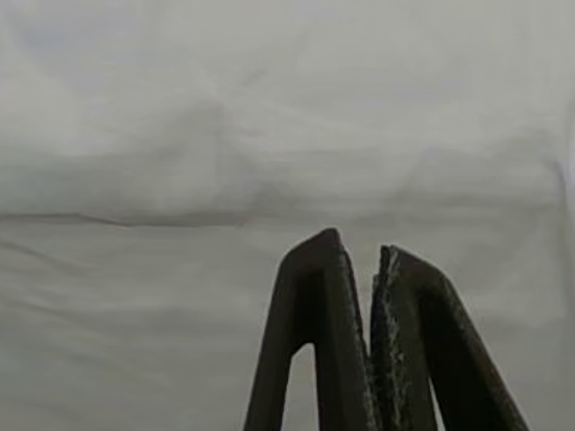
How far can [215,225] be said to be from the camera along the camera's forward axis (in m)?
0.348

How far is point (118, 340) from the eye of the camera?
14.52 inches

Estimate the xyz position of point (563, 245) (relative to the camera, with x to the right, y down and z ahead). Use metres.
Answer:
(0.100, 0.011, 0.347)

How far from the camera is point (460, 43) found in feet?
1.195

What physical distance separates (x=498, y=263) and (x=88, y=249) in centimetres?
14.9

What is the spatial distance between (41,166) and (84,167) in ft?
0.050

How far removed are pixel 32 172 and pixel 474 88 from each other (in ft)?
0.523

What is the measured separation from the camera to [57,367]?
375 mm

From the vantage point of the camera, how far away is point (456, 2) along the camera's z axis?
1.253ft

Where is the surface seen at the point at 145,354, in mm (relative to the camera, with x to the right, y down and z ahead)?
(-55, 54, 371)

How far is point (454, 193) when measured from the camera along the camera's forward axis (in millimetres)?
341

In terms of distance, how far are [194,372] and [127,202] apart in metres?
0.075

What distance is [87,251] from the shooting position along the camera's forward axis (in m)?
0.354

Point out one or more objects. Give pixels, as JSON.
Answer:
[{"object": "bed", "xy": [294, 407]}]

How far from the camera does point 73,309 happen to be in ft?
1.192
